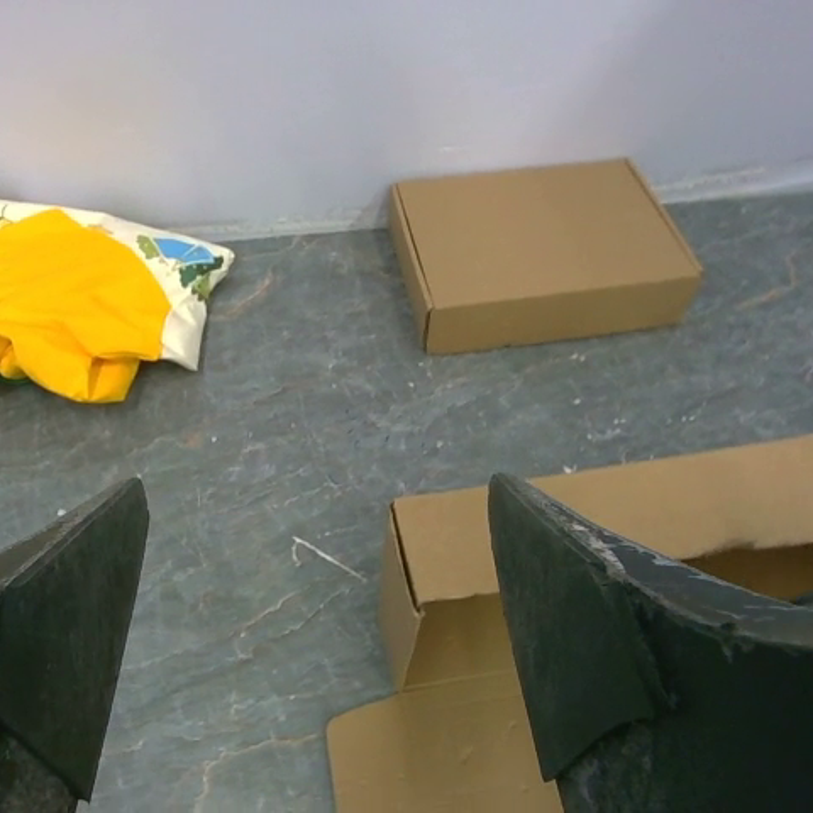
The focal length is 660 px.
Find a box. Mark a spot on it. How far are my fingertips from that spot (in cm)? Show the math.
Where the fingertips would meet: pixel (308, 491), depth ~ 14.9 cm
Box: pixel (536, 254), depth ~ 62.6 cm
Ahead = object depth - fingertip depth = 62.6 - 14.9 = 47.7 cm
Right of the fingertips ~ 20.9 cm
Down from the fingertips ~ -16.2 cm
Distance = sqrt(ahead**2 + right**2 + down**2) = sqrt(47.7**2 + 20.9**2 + (-16.2)**2) = 54.5 cm
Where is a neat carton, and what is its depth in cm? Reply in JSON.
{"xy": [757, 515], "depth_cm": 34.4}
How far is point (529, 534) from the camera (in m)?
0.118
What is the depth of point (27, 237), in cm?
64.5
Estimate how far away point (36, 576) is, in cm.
9.3
